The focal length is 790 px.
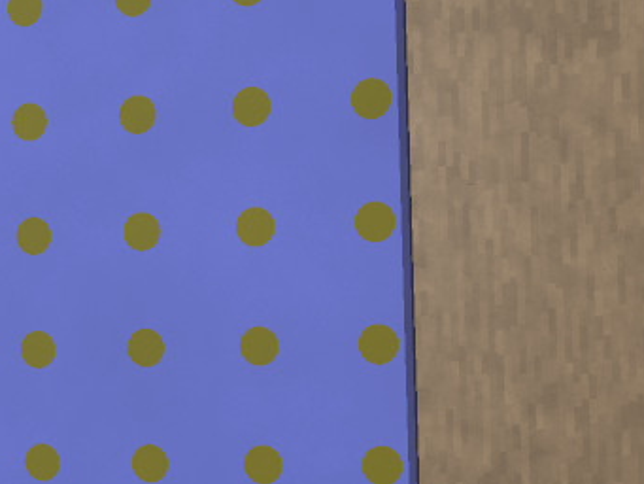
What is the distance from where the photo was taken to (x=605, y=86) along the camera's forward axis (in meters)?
1.110

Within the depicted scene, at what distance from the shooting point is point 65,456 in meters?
0.218

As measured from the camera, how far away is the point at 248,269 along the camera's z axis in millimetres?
212

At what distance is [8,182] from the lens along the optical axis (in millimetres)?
222

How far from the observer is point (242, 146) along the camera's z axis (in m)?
0.213

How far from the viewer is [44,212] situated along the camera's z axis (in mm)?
220

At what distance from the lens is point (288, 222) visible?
21.1cm

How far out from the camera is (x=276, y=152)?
21.2 cm
